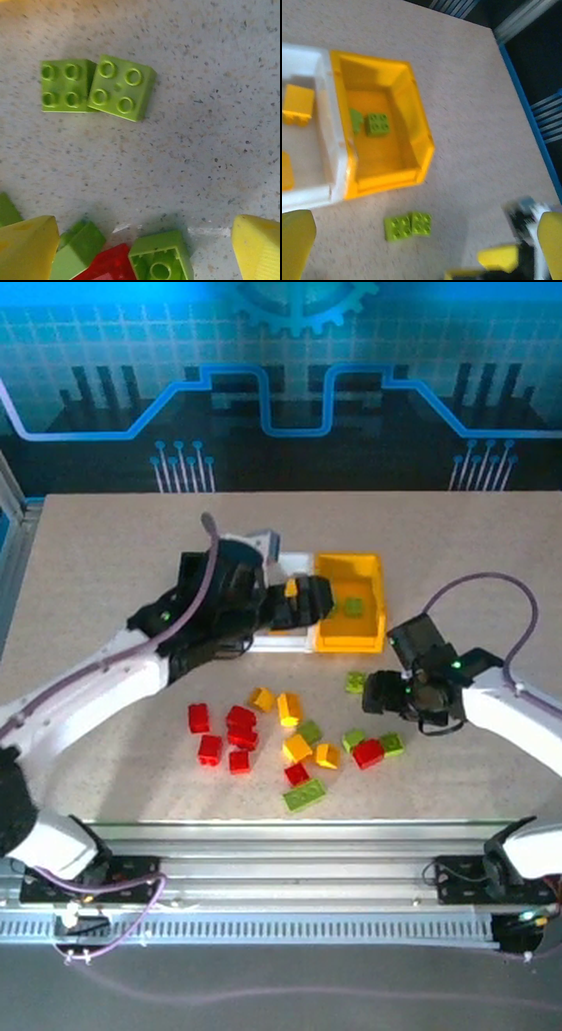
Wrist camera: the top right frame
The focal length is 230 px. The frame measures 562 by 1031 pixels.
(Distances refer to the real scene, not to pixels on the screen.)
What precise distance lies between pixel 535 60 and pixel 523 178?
36.1 centimetres

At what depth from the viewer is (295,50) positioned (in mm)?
254

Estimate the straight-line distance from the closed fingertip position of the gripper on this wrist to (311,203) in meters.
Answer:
0.204

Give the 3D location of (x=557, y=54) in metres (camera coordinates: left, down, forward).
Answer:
(-0.369, -0.233, 0.612)

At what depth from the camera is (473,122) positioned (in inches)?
19.73

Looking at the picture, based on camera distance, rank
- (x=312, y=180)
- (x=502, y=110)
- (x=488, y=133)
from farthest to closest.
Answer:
(x=502, y=110)
(x=488, y=133)
(x=312, y=180)

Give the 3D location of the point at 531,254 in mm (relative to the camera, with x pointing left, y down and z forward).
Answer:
(-124, 129, 253)

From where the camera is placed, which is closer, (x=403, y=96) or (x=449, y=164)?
(x=403, y=96)

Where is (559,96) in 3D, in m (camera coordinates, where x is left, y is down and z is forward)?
(-0.376, -0.119, 0.615)

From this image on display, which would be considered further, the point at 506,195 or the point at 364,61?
the point at 506,195

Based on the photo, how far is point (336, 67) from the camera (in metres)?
0.273

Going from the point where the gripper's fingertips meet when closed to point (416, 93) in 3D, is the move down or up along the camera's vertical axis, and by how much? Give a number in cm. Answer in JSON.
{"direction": "up", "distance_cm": 10.2}

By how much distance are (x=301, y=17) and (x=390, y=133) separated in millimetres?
234

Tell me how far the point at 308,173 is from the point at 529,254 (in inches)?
11.12

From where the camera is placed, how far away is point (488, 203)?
44.3 centimetres

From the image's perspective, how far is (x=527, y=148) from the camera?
585mm

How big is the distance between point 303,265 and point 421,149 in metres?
0.245

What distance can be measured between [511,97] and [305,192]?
566mm

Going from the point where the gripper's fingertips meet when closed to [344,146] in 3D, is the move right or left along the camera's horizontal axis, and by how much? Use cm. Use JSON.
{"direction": "left", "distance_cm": 8.6}

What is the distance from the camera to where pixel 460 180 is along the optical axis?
42.5 cm

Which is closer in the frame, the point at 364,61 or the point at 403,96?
the point at 364,61

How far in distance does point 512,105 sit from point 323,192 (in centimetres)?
53.4

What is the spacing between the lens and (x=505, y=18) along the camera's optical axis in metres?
0.679

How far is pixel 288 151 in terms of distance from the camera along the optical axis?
284 mm

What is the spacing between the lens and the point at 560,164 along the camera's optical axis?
0.626 m

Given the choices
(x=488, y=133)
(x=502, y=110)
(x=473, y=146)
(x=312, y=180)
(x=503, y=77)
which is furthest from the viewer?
(x=503, y=77)

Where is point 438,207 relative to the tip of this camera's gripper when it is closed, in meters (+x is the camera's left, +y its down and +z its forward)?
(-0.026, 0.078, 0.285)
